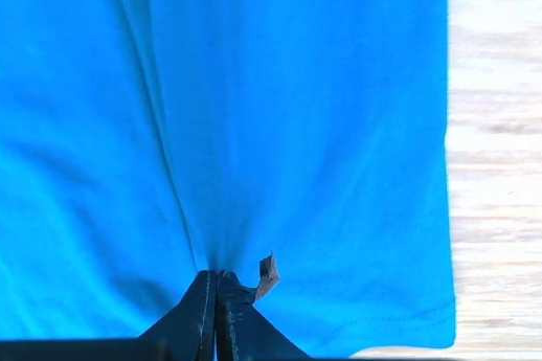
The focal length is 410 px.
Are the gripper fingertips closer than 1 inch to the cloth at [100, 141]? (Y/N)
N
